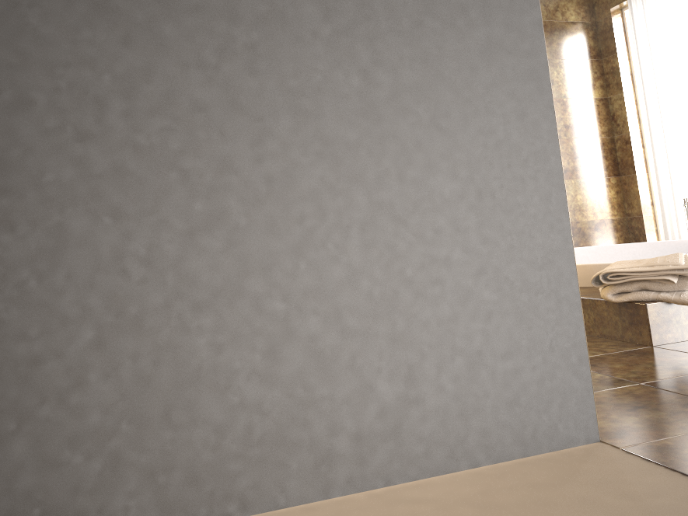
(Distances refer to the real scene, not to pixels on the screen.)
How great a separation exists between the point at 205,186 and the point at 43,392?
1.19ft

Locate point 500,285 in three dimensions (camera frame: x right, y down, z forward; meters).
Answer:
(0.28, 0.05, 1.22)

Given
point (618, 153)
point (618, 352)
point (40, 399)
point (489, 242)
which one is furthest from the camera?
point (618, 153)

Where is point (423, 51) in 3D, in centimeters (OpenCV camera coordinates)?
(15, -37, 118)

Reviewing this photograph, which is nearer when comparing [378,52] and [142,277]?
[142,277]

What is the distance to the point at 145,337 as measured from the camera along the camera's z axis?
1.05m

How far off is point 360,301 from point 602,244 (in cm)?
517

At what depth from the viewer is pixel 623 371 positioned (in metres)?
1.78

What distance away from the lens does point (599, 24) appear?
5.81 meters

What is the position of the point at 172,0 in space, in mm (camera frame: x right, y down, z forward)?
(-282, -417, 1045)

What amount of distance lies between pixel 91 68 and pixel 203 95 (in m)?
0.18

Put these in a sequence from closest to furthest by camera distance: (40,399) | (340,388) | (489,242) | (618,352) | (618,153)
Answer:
1. (40,399)
2. (340,388)
3. (489,242)
4. (618,352)
5. (618,153)

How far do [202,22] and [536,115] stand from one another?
2.11 feet

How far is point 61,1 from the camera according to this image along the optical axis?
1.00 meters

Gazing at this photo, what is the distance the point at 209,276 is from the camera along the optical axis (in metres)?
1.07

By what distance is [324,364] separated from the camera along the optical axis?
1.13 metres

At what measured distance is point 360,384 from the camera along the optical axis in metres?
1.14

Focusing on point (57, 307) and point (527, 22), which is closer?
point (57, 307)

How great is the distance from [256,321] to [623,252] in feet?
11.6

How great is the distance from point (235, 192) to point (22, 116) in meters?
0.34

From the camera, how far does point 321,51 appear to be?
3.68 ft

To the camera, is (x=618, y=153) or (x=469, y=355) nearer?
(x=469, y=355)

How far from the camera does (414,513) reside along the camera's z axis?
3.44 ft
